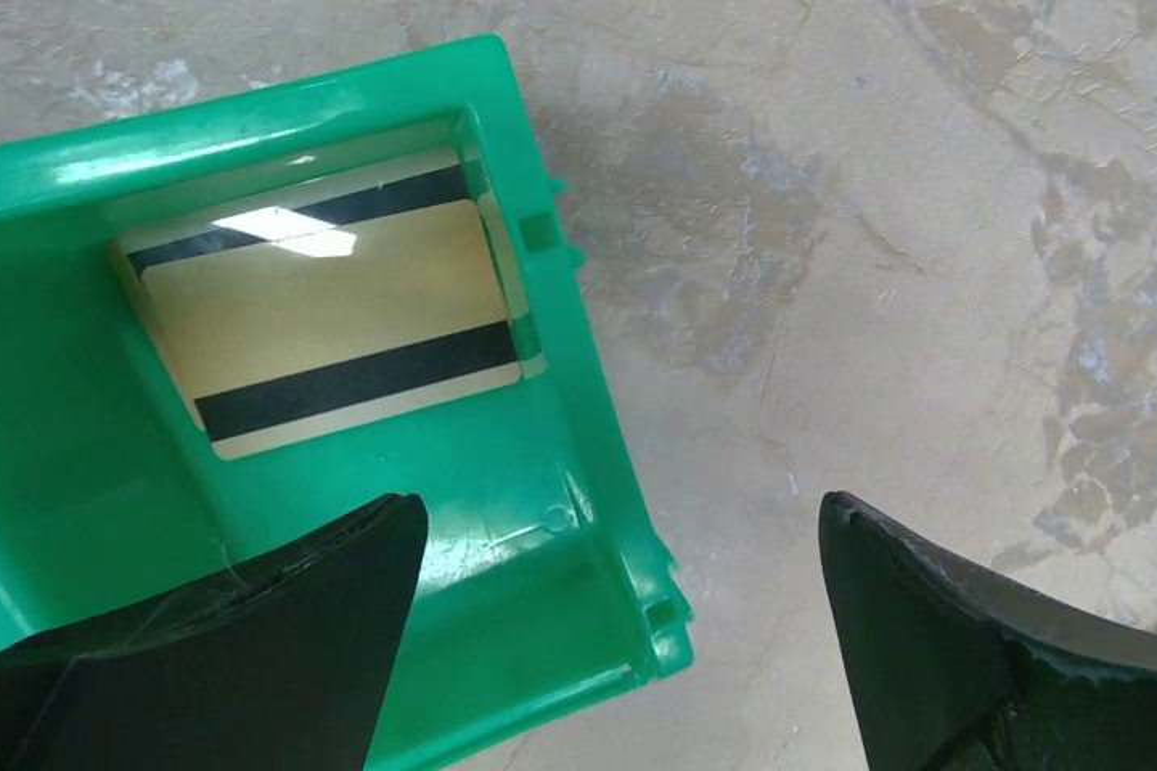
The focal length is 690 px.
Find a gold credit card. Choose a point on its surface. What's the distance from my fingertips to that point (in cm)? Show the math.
Where the fingertips would meet: pixel (618, 509), depth ≈ 14.8 cm
Gold credit card: pixel (320, 304), depth ≈ 18.5 cm
Ahead = object depth - fingertip depth = 18.5 - 14.8 = 3.7 cm
Right of the fingertips ≈ -8.2 cm
Down from the fingertips ≈ -4.9 cm
Distance = √(ahead² + right² + down²) = √(3.7² + (-8.2)² + (-4.9)²) = 10.2 cm
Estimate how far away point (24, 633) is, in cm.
13.8
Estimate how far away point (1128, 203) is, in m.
0.264
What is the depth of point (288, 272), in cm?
18.1
